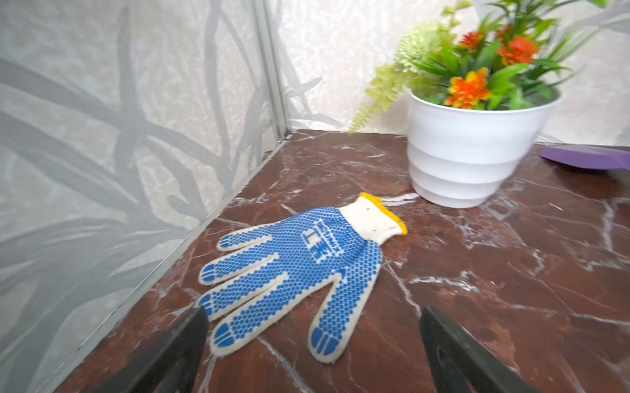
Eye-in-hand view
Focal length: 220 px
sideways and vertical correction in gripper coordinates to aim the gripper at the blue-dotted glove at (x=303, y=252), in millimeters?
left by 12 mm, then down by 70 mm

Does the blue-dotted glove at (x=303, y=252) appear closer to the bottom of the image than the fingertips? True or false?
false

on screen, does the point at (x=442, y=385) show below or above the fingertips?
below

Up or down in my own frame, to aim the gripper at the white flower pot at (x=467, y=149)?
up

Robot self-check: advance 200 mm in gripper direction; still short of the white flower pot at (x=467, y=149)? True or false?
false

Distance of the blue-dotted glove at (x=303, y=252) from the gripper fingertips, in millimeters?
about 141 mm

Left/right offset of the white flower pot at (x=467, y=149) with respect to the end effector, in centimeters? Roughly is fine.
right by 14 cm

